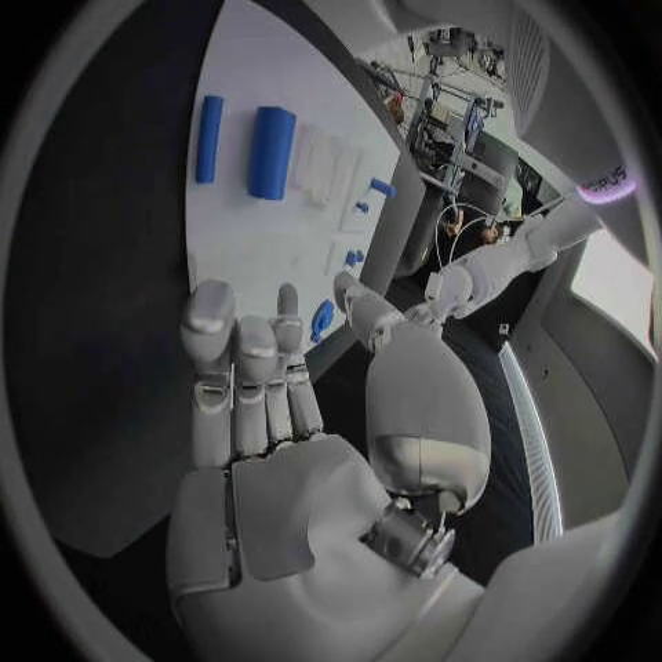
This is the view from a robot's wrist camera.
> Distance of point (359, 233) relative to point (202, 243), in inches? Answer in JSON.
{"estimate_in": 11.3}
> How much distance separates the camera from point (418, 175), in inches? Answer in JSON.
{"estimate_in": 18.2}
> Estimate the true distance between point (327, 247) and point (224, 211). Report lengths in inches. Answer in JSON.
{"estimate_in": 6.9}
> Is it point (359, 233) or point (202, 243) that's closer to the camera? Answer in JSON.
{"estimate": "point (202, 243)"}
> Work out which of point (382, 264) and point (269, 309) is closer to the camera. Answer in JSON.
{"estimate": "point (269, 309)"}
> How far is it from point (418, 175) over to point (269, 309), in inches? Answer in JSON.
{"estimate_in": 22.1}
